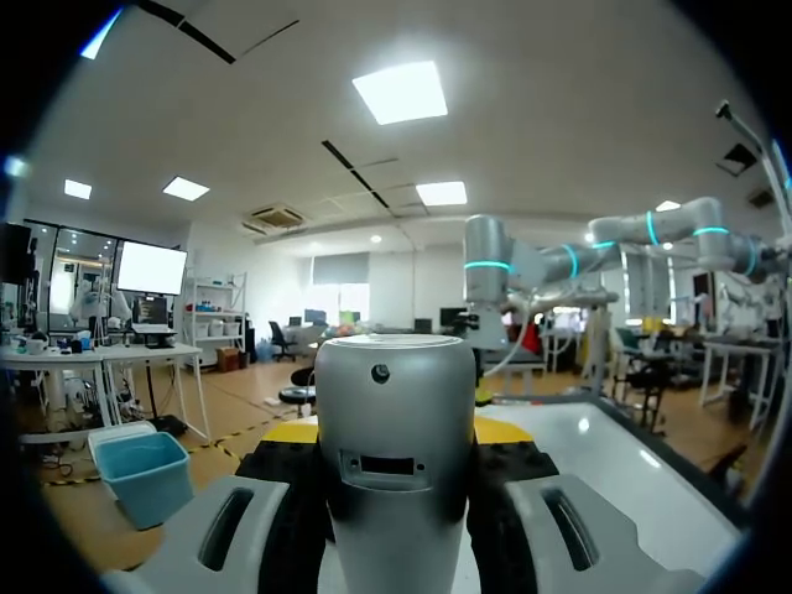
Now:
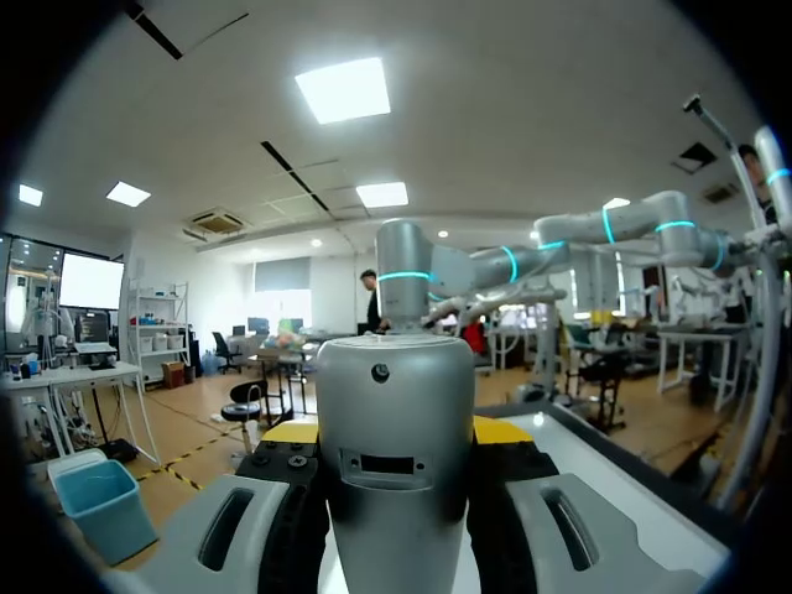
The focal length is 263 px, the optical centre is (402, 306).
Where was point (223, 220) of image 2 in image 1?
[283, 215]
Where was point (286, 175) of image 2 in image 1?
[347, 172]
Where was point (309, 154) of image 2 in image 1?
[370, 153]
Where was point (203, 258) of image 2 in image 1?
[262, 250]
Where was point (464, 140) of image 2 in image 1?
[519, 141]
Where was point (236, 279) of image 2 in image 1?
[295, 271]
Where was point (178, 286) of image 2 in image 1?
[236, 276]
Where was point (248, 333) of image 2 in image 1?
[304, 324]
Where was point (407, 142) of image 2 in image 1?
[465, 143]
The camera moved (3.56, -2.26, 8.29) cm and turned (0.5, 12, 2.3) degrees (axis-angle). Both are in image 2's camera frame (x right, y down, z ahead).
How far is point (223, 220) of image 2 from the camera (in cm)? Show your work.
In image 1: (283, 215)
Lens distortion: too large to triangulate
Estimated depth ≈ 319.4 cm
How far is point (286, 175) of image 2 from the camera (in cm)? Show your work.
In image 1: (347, 172)
Lens distortion: too large to triangulate
Estimated depth ≈ 243.6 cm
